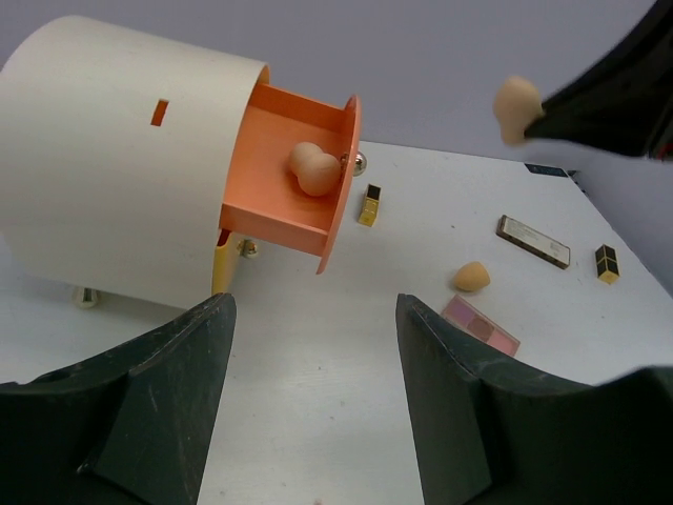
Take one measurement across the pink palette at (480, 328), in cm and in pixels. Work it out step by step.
True span ≈ 10.5 cm
Edges: (448, 304), (514, 354)
Span in pixels = √((514 − 448)² + (354 − 304)²) = 83 px
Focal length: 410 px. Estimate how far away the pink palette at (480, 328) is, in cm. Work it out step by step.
Depth = focal length × true span ÷ span in pixels = 410 × 10.5 ÷ 83 = 51.9 cm
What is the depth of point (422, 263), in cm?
61.1
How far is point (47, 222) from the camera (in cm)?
30.5
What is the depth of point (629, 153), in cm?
28.7
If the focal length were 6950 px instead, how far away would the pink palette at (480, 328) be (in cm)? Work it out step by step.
Depth = focal length × true span ÷ span in pixels = 6950 × 10.5 ÷ 83 = 879.2 cm
